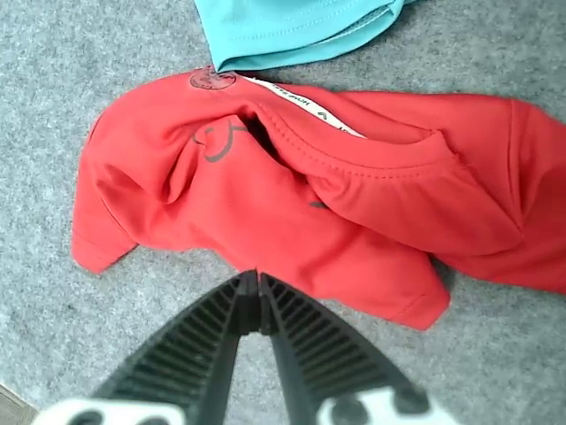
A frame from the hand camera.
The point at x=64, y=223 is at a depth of 10 in.
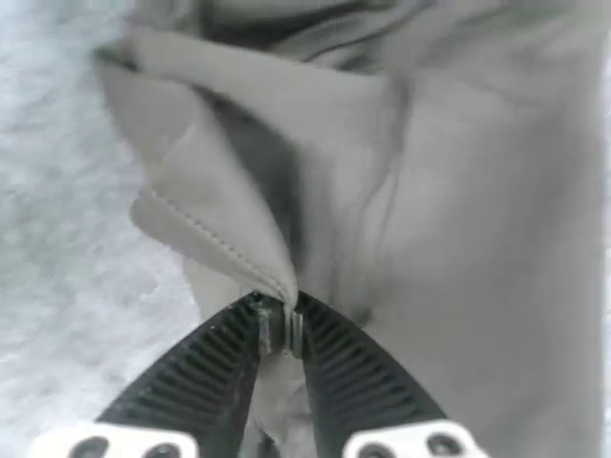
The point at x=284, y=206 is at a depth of 6 in.
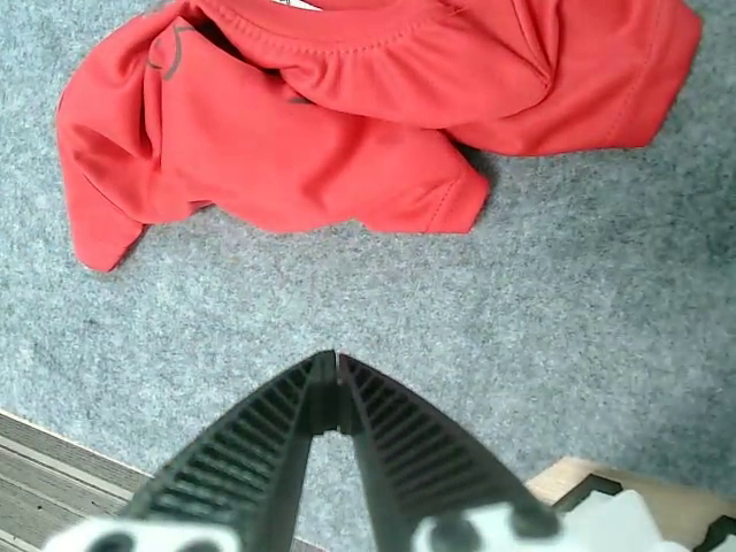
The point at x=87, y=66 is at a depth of 9 in.
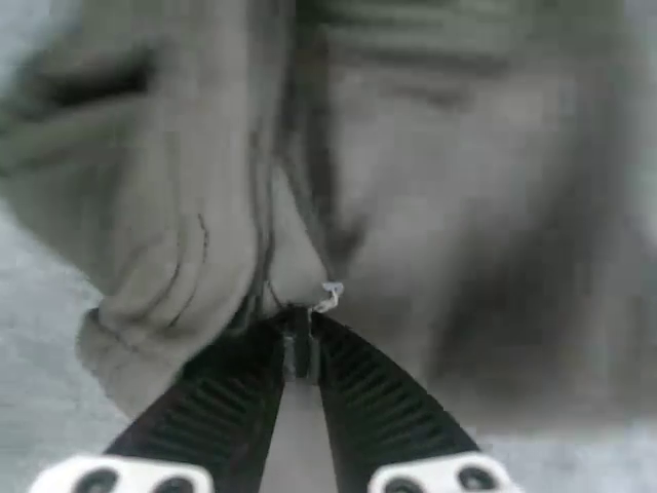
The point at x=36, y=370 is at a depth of 7 in.
